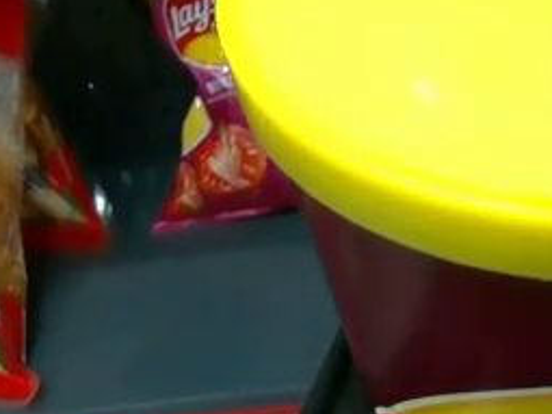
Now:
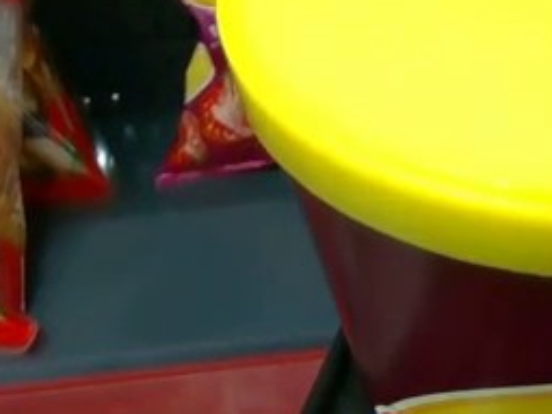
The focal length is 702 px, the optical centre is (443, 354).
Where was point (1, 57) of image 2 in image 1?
[3, 113]
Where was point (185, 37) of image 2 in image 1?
[182, 87]
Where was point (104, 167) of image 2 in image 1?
[103, 215]
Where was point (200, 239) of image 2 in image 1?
[196, 289]
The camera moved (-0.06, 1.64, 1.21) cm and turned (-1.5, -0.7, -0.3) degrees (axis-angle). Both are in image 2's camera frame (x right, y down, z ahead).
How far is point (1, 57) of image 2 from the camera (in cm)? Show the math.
Match in image 1: (3, 113)
Lens distortion: too large to triangulate
Depth ≈ 38.6 cm
